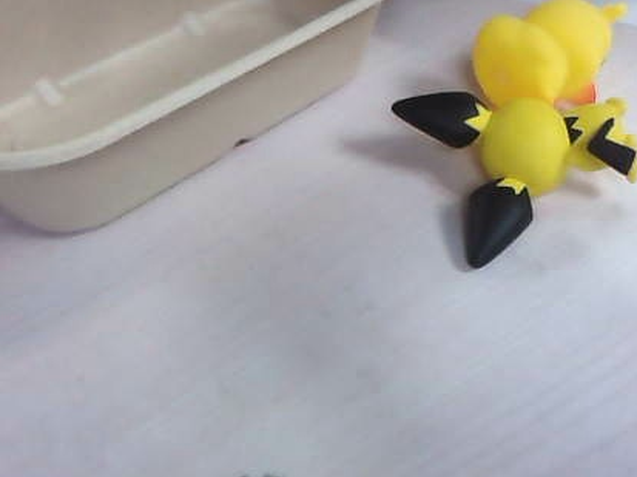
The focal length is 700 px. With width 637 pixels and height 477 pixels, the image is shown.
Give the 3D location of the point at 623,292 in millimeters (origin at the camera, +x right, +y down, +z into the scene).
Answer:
(92, 16, 209)

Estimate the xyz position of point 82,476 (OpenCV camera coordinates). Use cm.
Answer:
(-5.8, 5.9, 17.7)

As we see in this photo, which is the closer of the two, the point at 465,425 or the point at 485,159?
the point at 465,425

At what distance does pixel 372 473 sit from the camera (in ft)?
0.575

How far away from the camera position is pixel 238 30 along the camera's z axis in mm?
302

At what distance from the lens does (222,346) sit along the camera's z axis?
20.0 centimetres

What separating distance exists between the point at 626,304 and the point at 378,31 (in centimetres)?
16.0

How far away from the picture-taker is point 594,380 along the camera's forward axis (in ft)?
0.625

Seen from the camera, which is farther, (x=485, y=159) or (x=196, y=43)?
(x=196, y=43)

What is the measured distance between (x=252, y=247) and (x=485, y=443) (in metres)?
0.092

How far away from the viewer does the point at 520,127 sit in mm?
223

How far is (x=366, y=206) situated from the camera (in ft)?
0.772

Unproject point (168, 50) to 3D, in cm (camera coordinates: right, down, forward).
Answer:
(-6.3, -7.9, 29.3)

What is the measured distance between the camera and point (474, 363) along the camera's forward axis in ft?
0.638

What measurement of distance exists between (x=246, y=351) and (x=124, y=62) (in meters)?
0.148

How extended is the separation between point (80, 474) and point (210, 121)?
0.353 ft

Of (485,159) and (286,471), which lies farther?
(485,159)

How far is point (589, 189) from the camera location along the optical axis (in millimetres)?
238

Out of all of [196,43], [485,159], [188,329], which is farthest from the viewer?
[196,43]

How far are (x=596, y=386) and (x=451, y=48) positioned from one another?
16.1cm

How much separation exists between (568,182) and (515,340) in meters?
0.070

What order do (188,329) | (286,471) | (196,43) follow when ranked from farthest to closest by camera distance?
(196,43) > (188,329) > (286,471)

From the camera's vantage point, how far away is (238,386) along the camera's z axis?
192 millimetres
